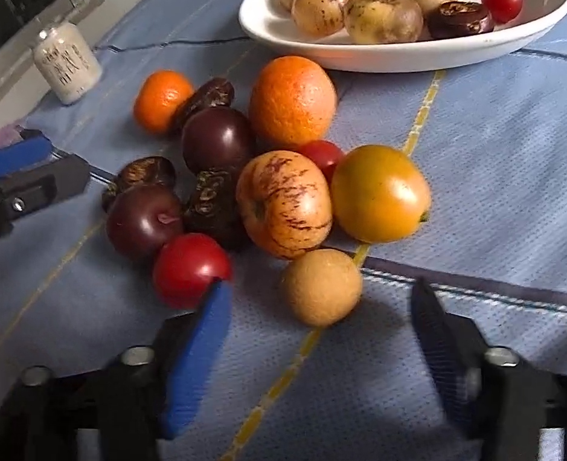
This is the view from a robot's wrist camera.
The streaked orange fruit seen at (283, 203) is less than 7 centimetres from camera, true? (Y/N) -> N
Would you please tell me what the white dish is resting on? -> The white dish is resting on the blue cloth.
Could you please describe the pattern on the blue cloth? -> The blue cloth has yellow, dark and white stripes running across it.
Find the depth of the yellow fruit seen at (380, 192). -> 12.6 centimetres
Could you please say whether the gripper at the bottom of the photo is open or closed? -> It is open.
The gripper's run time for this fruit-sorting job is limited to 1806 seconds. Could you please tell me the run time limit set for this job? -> 1806 seconds
